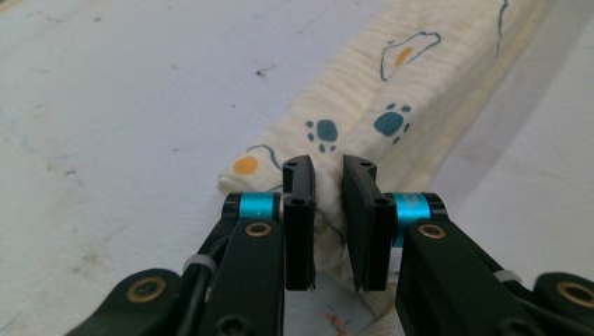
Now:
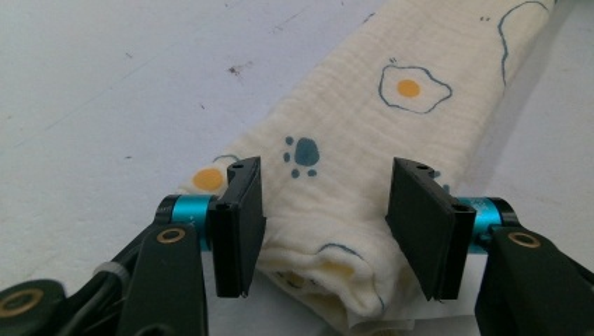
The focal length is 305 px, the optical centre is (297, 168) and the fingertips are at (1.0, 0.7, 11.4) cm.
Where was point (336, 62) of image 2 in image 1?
[342, 57]
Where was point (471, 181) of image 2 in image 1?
[473, 159]
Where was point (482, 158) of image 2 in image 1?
[486, 138]
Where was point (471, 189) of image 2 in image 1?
[473, 167]
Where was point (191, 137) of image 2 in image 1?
[225, 132]
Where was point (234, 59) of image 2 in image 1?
[260, 63]
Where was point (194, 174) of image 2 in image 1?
[233, 163]
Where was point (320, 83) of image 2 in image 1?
[328, 76]
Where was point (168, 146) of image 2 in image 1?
[207, 139]
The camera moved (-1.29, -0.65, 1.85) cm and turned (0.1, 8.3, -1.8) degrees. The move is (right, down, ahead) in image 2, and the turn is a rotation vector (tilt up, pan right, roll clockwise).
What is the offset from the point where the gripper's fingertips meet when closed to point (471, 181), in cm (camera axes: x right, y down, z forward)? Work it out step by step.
In image 1: (473, 159)
Lens distortion: small
Corrected for the turn = (473, 159) rotated by (-0.1, -8.3, 1.8) degrees = (418, 165)
Disparity in x = 418 − 471 = -53 px
Pixels from centre = 418 − 297 = 121 px
Depth = (focal length × move right − pixels from centre × move ahead) / disparity = (305 × (-1.29) − 121 × 1.85) / (-53) = (-393.45 − 223.85) / (-53) = -617.3 / (-53) = 11.6 cm
Right of the camera = (x − centre x) × depth / focal length = (471 − 297) × 11.6 / 305 = 6.6 cm
Down from the camera = (y − centre y) × depth / focal length = (181 − 168) × 11.6 / 305 = 0.5 cm
From the fingertips = (right, down, depth) − fingertips = (6.6, 0.5, 11.6) − (1.0, 0.7, 11.4) = (5.6, -0.2, 0.2) cm
Would closing now pinch that exact spot? no
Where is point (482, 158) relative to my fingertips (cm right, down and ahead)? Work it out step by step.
In image 1: (486, 138)
Lens distortion: small
Corrected for the turn = (486, 138) rotated by (-0.1, -8.3, 1.8) degrees = (430, 146)
Disparity in x = 430 − 482 = -52 px
Pixels from centre = 430 − 297 = 133 px
Depth = (focal length × move right − pixels from centre × move ahead) / disparity = (305 × (-1.29) − 133 × 1.85) / (-52) = (-393.45 − 246.05) / (-52) = -639.5 / (-52) = 12.3 cm
Right of the camera = (x − centre x) × depth / focal length = (482 − 297) × 12.3 / 305 = 7.5 cm
Down from the camera = (y − centre y) × depth / focal length = (158 − 168) × 12.3 / 305 = -0.4 cm
From the fingertips = (right, down, depth) − fingertips = (7.5, -0.4, 12.3) − (1.0, 0.7, 11.4) = (6.5, -1.1, 0.9) cm
Would closing now pinch that exact spot? no
